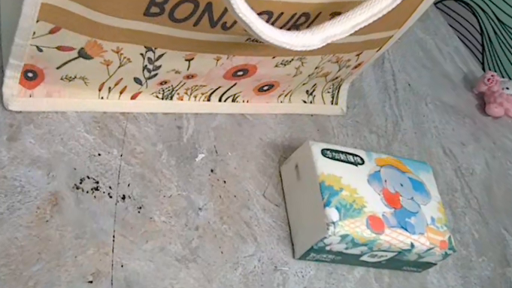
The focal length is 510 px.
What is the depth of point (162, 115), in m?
0.469
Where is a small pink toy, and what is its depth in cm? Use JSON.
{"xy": [504, 98], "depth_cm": 68.9}
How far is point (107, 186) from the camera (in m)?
0.410
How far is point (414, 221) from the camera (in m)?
0.444
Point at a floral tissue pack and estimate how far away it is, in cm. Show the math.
Pixel: (364, 204)
Edges: (285, 198), (446, 215)
Span in pixels = √((446 − 285)² + (215 − 198)²) = 162 px
True span ≈ 14.8 cm
Depth = focal length × true span / span in pixels = 510 × 14.8 / 162 = 46.6 cm
